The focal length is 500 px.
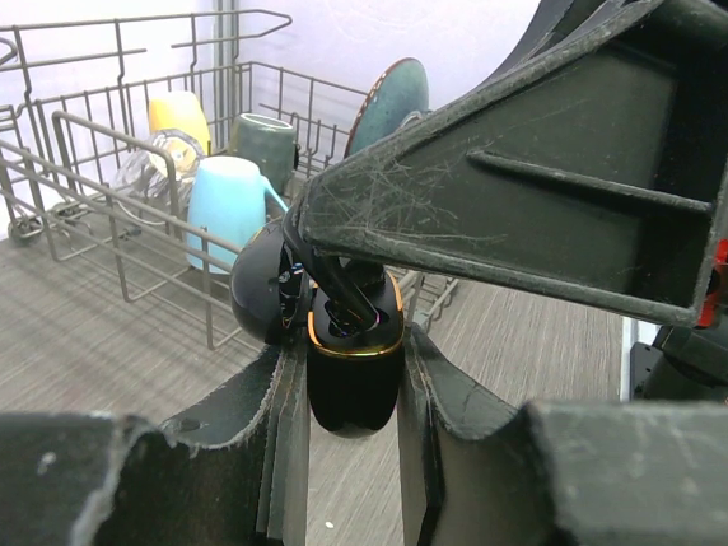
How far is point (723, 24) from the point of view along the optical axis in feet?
0.32

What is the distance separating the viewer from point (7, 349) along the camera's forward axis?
1.467 ft

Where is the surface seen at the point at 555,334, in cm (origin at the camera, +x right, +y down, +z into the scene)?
(22.1, 7.0, 57.6)

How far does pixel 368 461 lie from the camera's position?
40.1 centimetres

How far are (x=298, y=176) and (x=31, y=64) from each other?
0.41 meters

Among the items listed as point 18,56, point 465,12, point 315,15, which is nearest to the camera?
point 18,56

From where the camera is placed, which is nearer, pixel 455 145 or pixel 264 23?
pixel 455 145

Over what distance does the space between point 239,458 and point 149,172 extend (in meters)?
0.56

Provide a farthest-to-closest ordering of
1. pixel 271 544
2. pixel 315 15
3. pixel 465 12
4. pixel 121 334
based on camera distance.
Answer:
pixel 315 15
pixel 465 12
pixel 121 334
pixel 271 544

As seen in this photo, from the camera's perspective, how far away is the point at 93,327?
19.13 inches

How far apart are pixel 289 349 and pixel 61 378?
1.319 ft

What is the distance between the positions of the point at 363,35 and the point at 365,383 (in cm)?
74.4

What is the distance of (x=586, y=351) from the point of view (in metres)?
0.56

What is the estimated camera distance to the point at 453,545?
2.46 inches

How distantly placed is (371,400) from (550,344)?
1.609 ft

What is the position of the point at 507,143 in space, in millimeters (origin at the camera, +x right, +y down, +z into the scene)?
(29, -26, 100)

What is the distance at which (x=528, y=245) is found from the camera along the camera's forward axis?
102mm

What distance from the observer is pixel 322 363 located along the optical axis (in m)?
0.11

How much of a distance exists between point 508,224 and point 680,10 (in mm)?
54

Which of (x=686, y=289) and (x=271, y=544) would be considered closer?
(x=271, y=544)

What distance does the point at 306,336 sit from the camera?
0.12m

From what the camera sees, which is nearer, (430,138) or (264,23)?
(430,138)

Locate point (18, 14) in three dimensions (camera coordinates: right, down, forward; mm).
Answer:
(-381, -285, 546)
